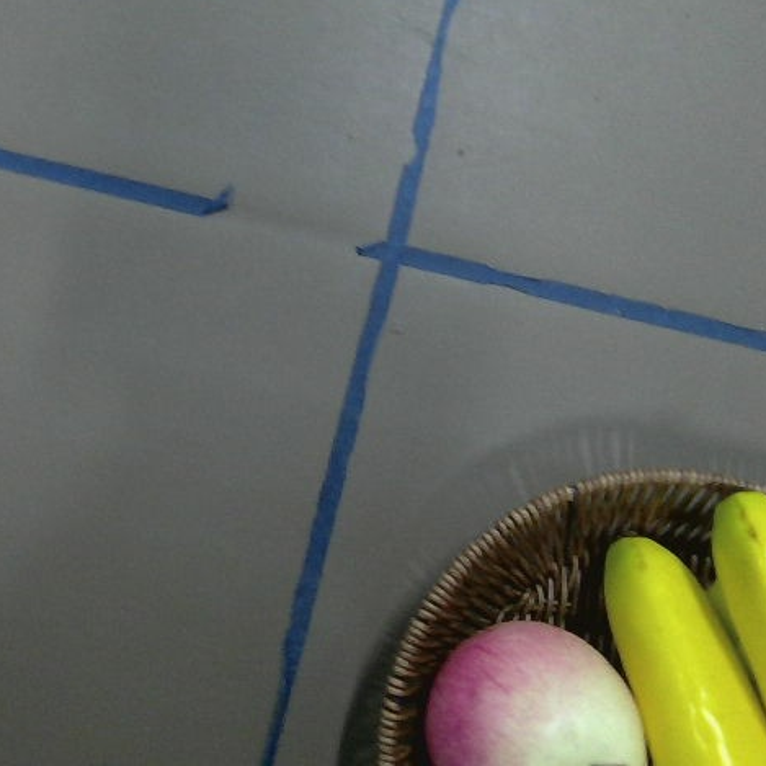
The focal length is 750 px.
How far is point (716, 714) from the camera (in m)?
0.265
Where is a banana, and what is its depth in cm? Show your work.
Location: (704, 717)
Edges: (627, 680), (729, 641)
Size in the image = √((729 - 627)² + (680 - 641)²) = 109 px
Actual size ≈ 4.0 cm
Depth = focal length · actual size / size in the image = 750 · 4.0 / 109 = 27.5 cm
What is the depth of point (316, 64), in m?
0.377
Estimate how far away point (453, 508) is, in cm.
35.5
